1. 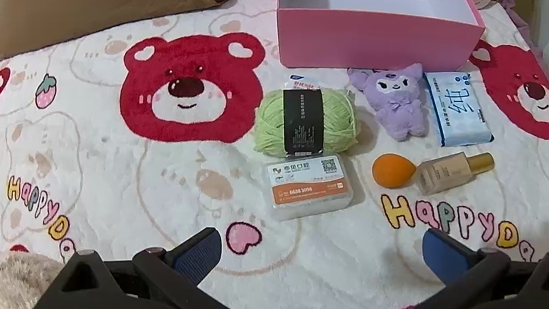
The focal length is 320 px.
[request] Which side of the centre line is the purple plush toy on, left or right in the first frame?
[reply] Right.
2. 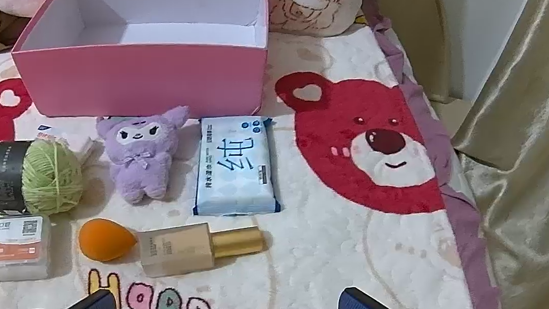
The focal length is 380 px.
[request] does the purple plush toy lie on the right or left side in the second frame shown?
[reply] Left.
